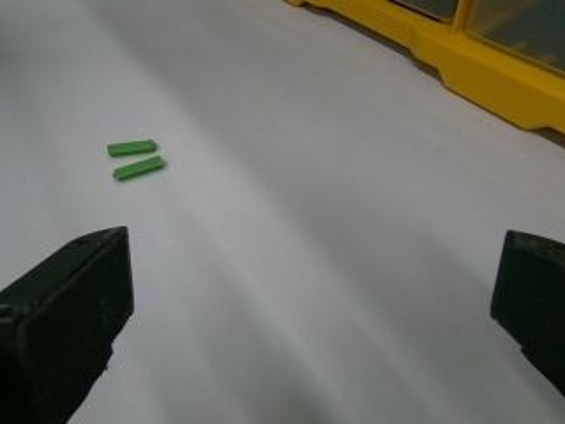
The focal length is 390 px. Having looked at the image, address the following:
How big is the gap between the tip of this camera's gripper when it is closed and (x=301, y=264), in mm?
48

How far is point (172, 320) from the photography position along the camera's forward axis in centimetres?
14.8

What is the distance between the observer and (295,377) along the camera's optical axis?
132 millimetres

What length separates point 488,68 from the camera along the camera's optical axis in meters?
0.193

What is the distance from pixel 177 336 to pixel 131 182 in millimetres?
89

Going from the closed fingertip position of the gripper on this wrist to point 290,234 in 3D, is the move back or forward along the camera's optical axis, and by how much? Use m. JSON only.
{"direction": "forward", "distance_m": 0.055}

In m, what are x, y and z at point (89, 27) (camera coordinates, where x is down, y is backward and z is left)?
(-0.152, -0.309, 0.159)

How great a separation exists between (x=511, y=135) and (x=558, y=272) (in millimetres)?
141

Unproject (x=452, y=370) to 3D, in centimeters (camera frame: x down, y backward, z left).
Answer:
(5.3, -12.9, -5.7)

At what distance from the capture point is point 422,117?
20.7cm

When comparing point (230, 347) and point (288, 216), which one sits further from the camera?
point (288, 216)

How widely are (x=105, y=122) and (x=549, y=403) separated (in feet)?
0.808

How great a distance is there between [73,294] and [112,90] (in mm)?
222

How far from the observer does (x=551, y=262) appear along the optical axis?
3.04 inches

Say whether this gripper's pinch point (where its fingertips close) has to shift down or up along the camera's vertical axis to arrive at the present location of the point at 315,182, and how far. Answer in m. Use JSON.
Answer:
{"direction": "up", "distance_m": 0.020}

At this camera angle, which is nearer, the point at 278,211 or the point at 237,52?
the point at 278,211

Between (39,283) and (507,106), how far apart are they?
214 mm

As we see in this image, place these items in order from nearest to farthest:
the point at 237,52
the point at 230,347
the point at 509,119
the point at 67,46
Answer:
the point at 230,347 → the point at 509,119 → the point at 237,52 → the point at 67,46

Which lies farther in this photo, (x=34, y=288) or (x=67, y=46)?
(x=67, y=46)

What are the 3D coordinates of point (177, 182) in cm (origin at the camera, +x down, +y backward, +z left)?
(-1.5, -19.2, 5.3)

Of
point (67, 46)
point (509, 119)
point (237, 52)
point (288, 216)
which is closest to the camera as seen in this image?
point (288, 216)

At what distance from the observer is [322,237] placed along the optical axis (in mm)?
165

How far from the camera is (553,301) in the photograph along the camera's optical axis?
7.8cm

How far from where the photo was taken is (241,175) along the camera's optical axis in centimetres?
19.1

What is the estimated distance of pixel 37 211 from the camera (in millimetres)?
189

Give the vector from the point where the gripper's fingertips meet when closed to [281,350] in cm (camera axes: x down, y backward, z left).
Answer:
(4.3, -2.5, 0.6)
